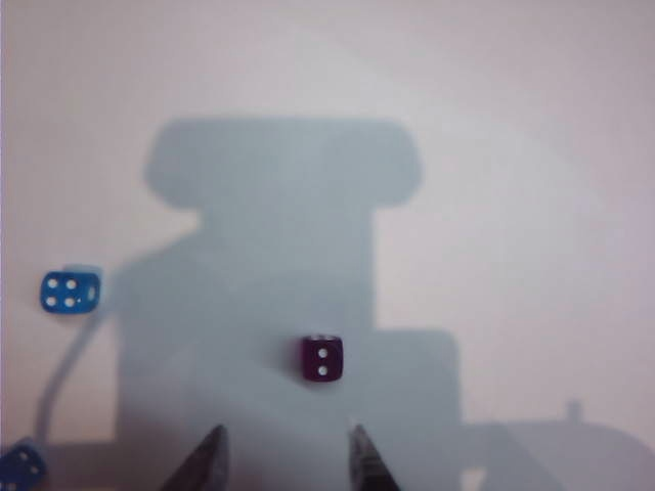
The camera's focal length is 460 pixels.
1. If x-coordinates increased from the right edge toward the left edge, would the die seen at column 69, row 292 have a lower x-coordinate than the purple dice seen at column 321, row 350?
No.
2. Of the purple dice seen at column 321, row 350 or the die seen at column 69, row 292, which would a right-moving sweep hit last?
The purple dice.
